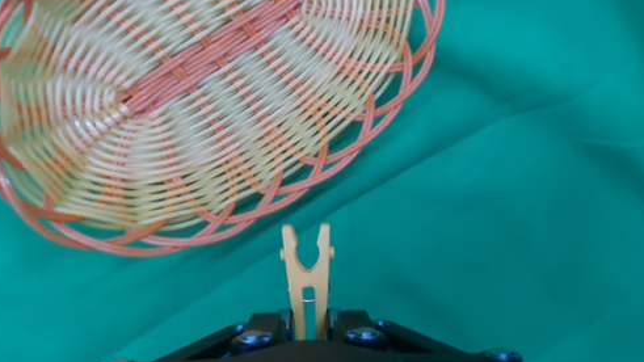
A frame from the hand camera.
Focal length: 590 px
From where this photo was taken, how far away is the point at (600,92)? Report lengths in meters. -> 0.386 m
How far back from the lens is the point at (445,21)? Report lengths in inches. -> 12.9 in
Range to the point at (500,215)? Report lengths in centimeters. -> 38.0 cm
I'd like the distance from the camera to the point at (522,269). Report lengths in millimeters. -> 399 mm
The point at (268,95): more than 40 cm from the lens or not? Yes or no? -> No
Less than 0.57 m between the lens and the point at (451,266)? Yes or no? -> Yes
